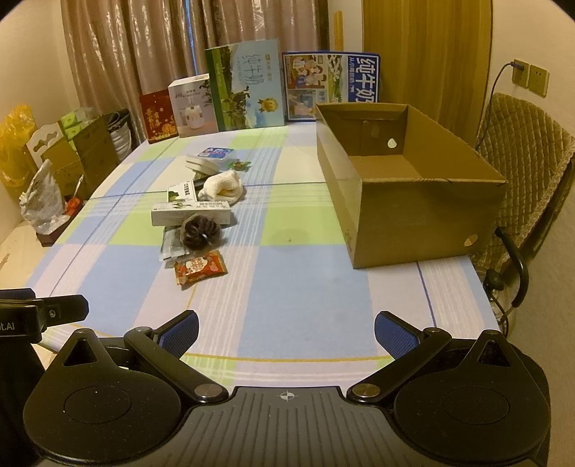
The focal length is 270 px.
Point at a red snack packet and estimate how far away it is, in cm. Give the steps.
Pixel: (199, 267)
Edges: (196, 257), (202, 280)
Apparent size = √((202 - 196)² + (280 - 257)²) = 24 px
Real size ≈ 3.2 cm
Distance from the camera = focal length × real size / apparent size = 270 × 3.2 / 24 = 36.0 cm
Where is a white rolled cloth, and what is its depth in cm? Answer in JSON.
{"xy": [222, 186], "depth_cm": 44.6}
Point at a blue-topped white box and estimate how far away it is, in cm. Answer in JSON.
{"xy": [210, 158], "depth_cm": 55.2}
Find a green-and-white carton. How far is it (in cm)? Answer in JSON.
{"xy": [190, 212], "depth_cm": 38.6}
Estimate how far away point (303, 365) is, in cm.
25.3
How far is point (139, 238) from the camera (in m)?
0.42
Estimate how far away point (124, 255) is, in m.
0.39
